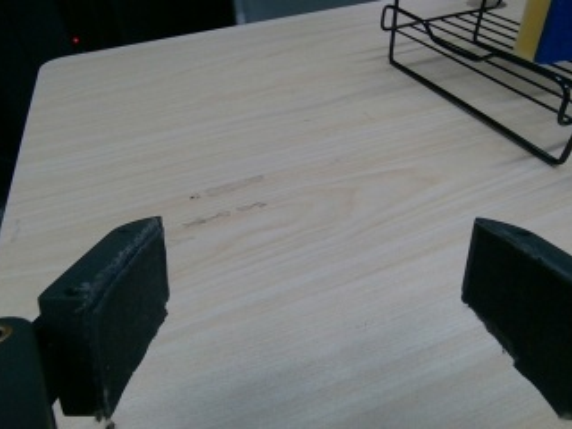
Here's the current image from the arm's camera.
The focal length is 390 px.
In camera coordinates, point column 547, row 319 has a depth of 75 millimetres.
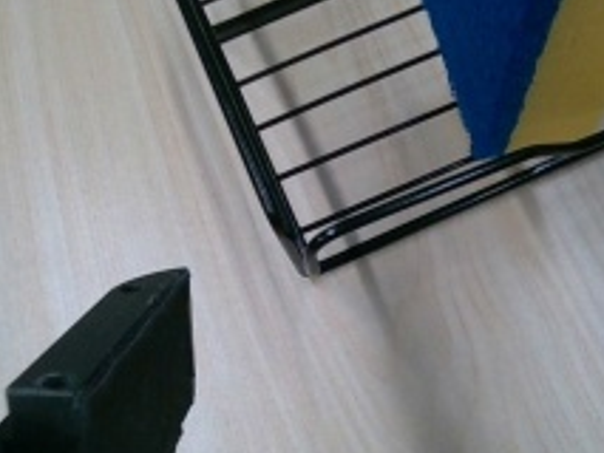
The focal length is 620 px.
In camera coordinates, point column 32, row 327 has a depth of 209 millimetres.
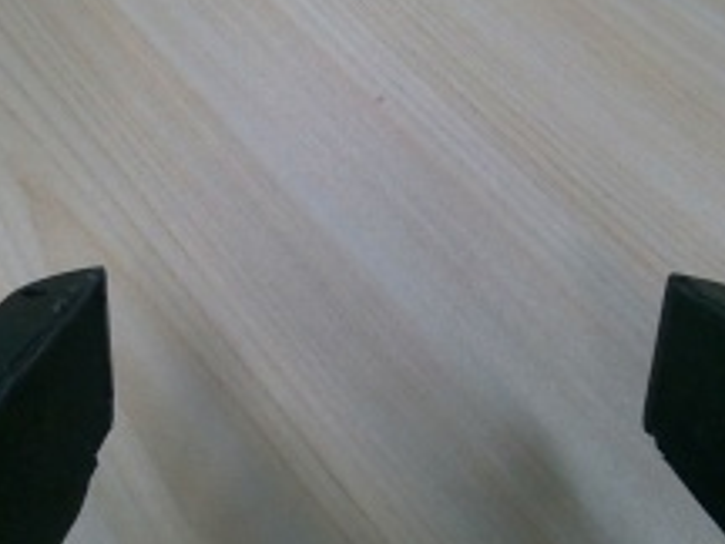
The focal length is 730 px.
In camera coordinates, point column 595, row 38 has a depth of 162 millimetres.
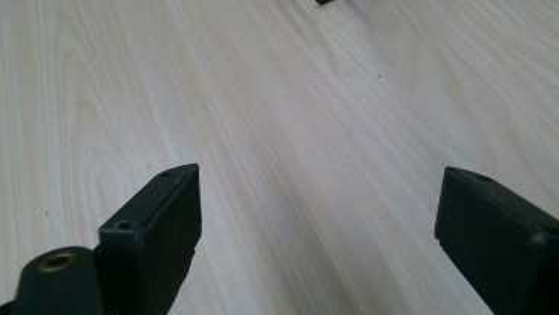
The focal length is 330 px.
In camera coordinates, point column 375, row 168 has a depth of 155 millimetres.
